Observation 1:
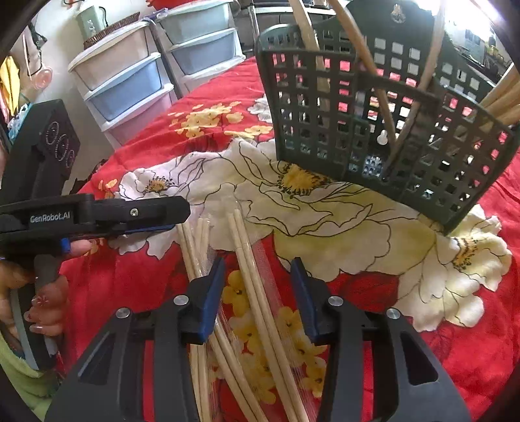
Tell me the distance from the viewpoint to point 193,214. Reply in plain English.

That's 16.2 cm.

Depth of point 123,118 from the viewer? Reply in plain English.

57.2 cm.

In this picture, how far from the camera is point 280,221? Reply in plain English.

Around 14.0 cm.

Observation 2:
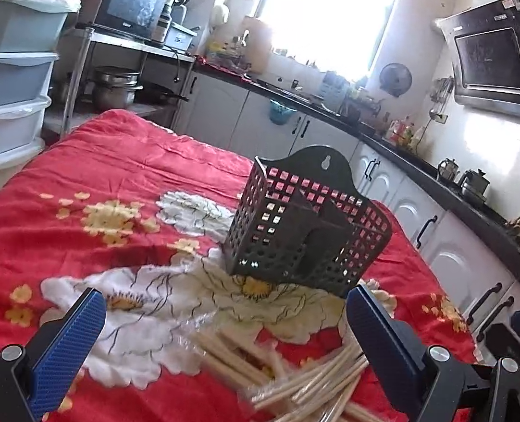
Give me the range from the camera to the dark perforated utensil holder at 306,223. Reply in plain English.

About 30.4 cm.

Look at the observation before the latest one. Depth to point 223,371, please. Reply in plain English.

9.0 cm or so.

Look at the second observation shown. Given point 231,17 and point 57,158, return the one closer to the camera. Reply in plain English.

Point 57,158 is in front.

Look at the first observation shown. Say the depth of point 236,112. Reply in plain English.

About 24.1 cm from the camera.

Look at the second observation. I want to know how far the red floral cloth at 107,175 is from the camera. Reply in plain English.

38.4 cm, roughly.

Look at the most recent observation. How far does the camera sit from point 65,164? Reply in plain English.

Somewhere near 35.7 cm.

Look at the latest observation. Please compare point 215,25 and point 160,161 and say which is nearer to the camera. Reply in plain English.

Point 160,161 sits closer.

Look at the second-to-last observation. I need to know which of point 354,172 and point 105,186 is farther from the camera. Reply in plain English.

point 105,186

